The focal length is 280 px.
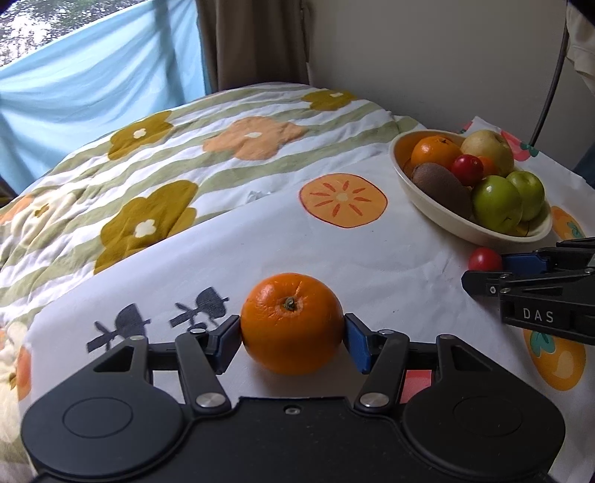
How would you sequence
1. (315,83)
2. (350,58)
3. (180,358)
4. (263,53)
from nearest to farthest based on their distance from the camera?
1. (180,358)
2. (350,58)
3. (263,53)
4. (315,83)

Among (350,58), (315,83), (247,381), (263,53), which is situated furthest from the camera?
(315,83)

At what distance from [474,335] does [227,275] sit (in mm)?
191

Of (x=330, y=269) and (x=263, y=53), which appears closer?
(x=330, y=269)

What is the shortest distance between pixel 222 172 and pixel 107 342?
52.0 cm

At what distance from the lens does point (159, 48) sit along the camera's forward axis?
0.943 meters

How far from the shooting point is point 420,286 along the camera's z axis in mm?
194

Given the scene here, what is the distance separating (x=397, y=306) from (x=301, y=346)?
0.093 m

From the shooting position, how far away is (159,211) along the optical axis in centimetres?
55.1

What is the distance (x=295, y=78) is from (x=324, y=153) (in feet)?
3.018

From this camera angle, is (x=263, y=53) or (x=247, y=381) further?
(x=263, y=53)

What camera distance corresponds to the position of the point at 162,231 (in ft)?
1.709

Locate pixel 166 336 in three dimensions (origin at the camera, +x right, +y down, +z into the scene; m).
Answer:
(-0.089, 0.055, 0.176)

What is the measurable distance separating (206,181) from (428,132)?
1.558 ft

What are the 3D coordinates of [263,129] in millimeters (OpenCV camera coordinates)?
(-88, -388, 768)

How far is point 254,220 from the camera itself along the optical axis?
9.74 inches

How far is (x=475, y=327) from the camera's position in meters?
0.168

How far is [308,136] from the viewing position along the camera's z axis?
2.411 feet

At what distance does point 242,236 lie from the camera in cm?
23.5

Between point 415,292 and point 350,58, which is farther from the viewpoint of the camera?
point 350,58

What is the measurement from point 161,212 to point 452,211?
54.5 centimetres

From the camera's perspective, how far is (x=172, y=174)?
631mm

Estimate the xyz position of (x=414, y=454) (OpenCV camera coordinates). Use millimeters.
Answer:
(25, 41, 43)
